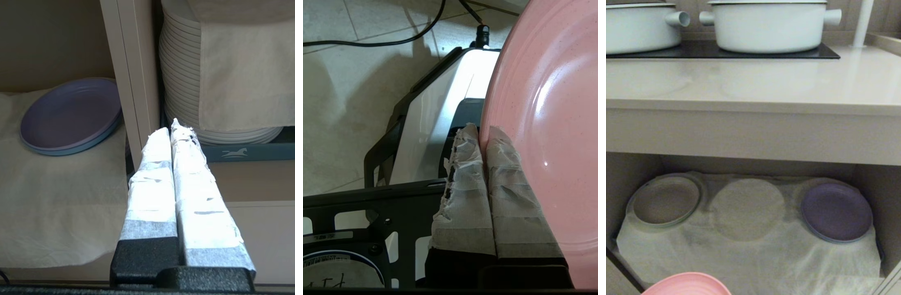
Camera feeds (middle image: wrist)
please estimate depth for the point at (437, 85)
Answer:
18.9in.
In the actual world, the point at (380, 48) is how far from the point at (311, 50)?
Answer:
5.9in.
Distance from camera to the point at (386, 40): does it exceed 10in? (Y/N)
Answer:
Y.
